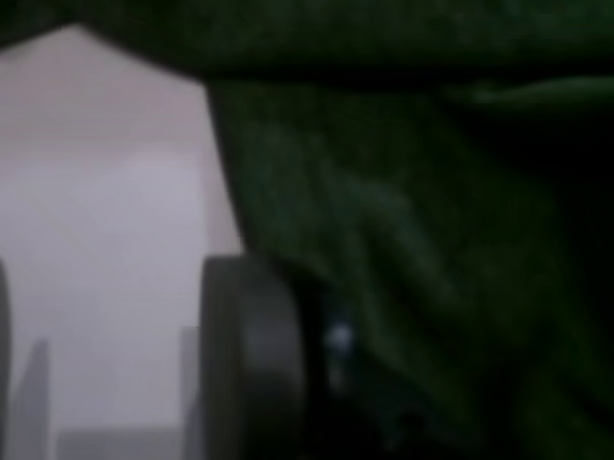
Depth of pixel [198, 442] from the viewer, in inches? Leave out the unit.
5.9

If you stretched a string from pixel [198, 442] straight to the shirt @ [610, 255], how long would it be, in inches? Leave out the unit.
3.2

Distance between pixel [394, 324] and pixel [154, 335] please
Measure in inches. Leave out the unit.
1.9

